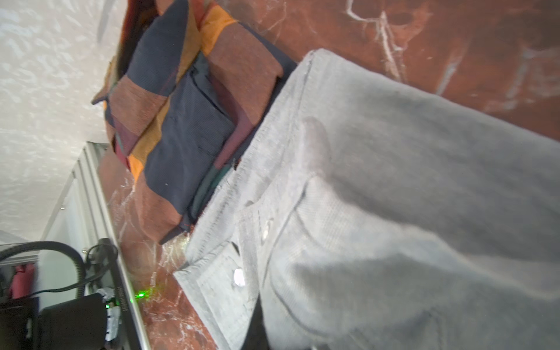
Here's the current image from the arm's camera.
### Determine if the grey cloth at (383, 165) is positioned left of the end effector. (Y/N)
N.

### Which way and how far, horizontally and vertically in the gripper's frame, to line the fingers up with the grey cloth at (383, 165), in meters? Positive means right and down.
(0.074, -0.035)

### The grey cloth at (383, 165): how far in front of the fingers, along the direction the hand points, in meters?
0.056

